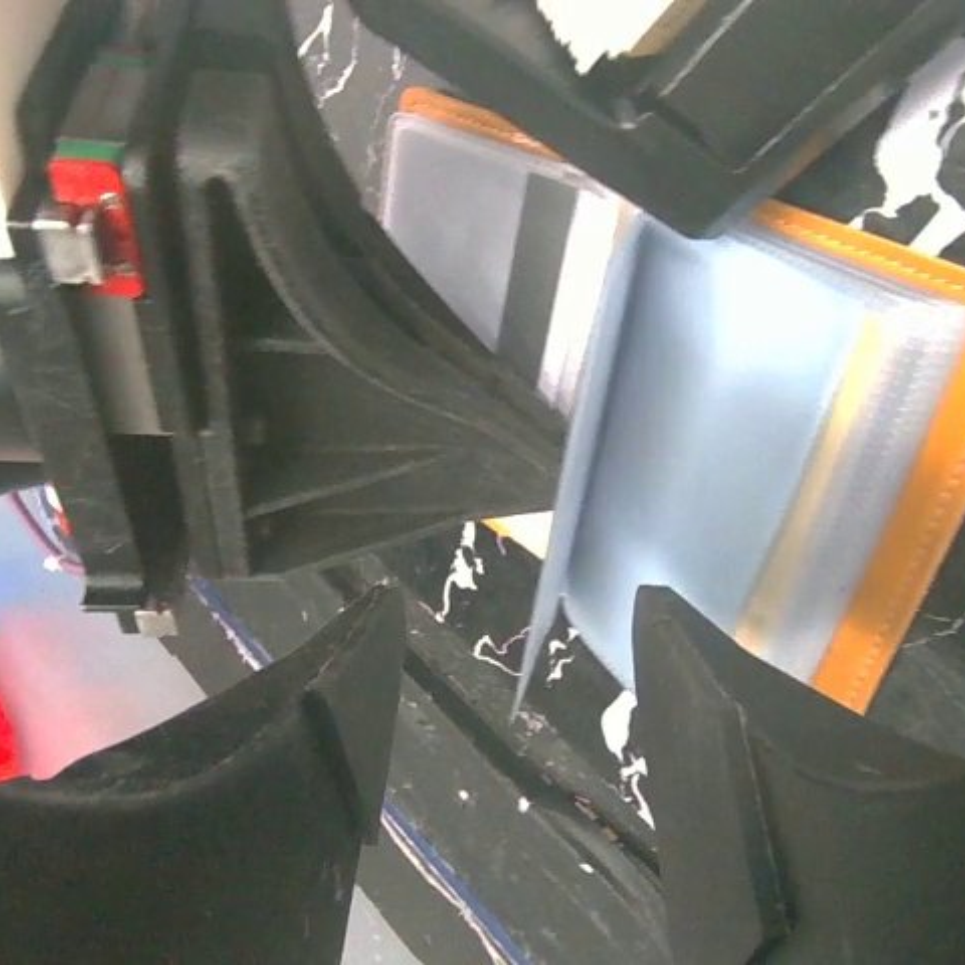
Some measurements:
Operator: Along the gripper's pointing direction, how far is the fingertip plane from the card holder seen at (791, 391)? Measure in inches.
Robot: 1.2in or so.
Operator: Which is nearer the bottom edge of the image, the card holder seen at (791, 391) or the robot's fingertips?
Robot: The robot's fingertips are nearer the bottom of the image than the card holder seen at (791, 391).
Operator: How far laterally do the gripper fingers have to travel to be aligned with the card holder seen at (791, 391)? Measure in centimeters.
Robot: Roughly 4.9cm right for the card holder seen at (791, 391).
